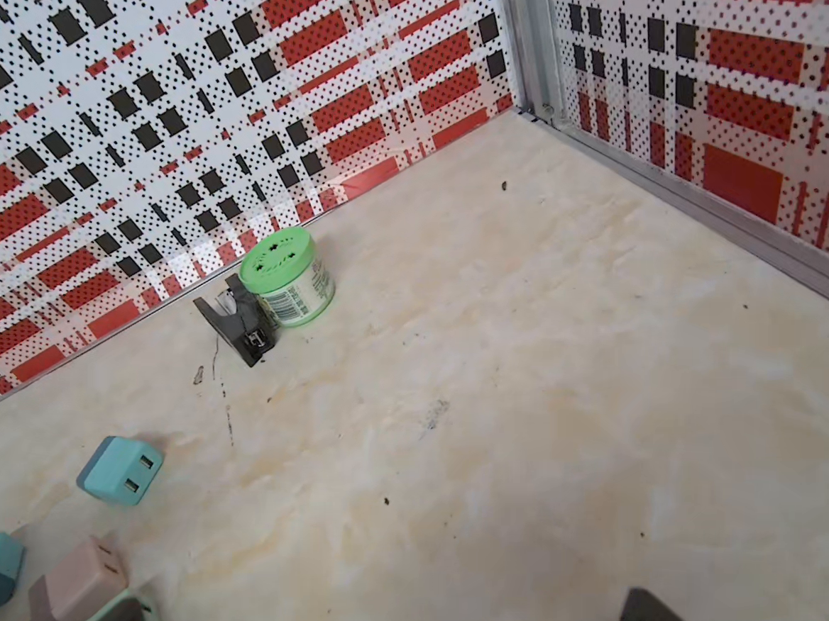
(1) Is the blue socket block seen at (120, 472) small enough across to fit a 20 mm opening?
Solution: no
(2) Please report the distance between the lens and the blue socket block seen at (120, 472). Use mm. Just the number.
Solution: 337
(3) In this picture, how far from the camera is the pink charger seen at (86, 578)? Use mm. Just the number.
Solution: 283
